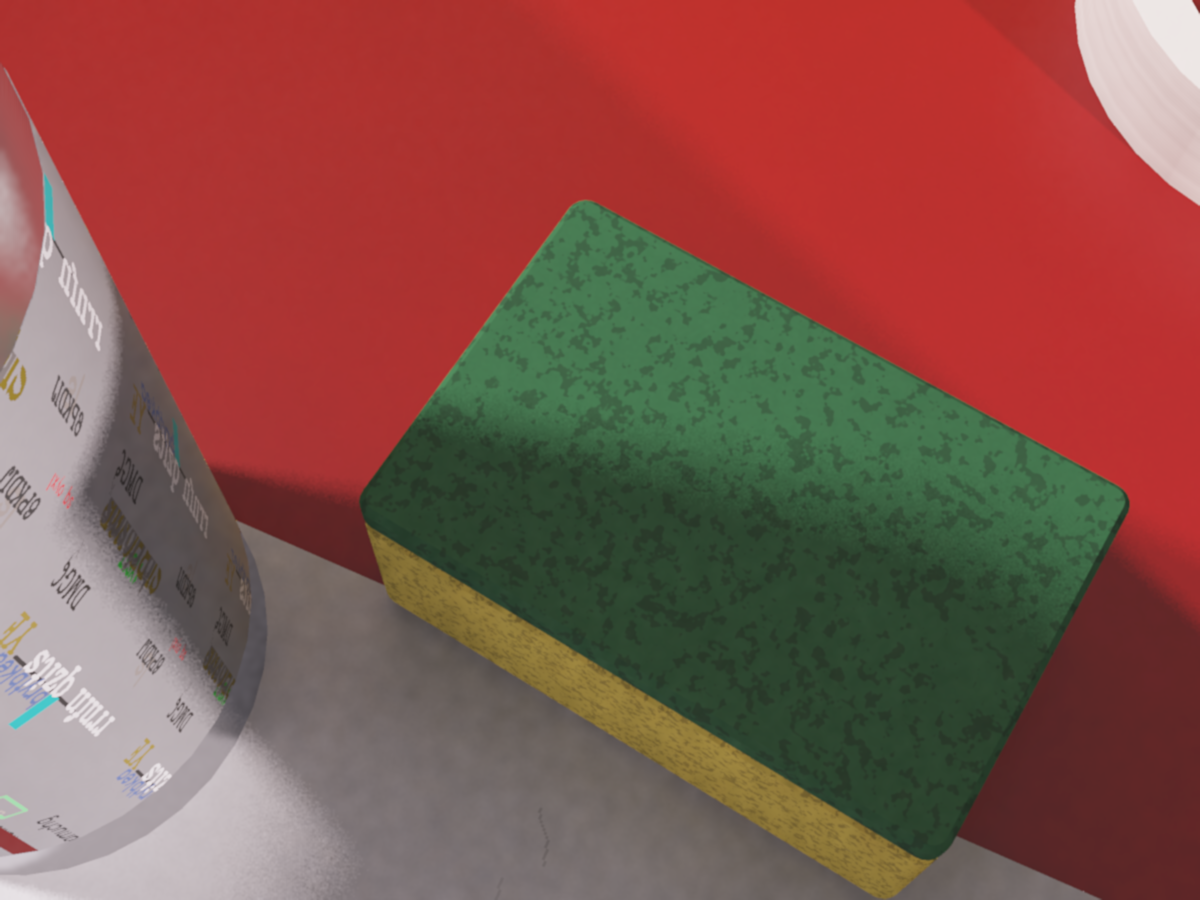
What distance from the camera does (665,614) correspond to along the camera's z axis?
22.3 cm

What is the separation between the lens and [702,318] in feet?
0.789

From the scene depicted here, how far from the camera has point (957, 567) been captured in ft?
0.742

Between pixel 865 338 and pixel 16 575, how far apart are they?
16.0 cm

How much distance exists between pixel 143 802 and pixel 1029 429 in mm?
151

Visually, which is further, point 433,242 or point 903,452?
point 433,242

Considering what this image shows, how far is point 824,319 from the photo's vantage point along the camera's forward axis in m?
0.286

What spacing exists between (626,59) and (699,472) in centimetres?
10.6

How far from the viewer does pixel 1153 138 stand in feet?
0.966

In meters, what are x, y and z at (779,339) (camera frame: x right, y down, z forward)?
(0.025, -0.016, 0.239)

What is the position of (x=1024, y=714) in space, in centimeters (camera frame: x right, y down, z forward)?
(6.5, 4.1, 26.0)

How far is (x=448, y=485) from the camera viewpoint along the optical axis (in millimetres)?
230

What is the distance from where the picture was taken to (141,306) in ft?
0.937

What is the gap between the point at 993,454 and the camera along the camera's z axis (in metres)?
0.233

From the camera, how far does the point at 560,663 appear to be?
236 mm

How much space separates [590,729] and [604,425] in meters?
0.051

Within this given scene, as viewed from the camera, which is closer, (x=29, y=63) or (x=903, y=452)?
(x=903, y=452)

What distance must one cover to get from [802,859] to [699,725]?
41 mm

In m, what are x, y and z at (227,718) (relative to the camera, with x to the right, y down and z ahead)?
(-0.054, 0.039, 0.247)

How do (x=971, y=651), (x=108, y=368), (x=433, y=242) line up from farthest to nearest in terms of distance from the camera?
(x=433, y=242)
(x=971, y=651)
(x=108, y=368)

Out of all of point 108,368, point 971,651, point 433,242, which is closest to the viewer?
point 108,368

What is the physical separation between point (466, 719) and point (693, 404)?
6.2cm
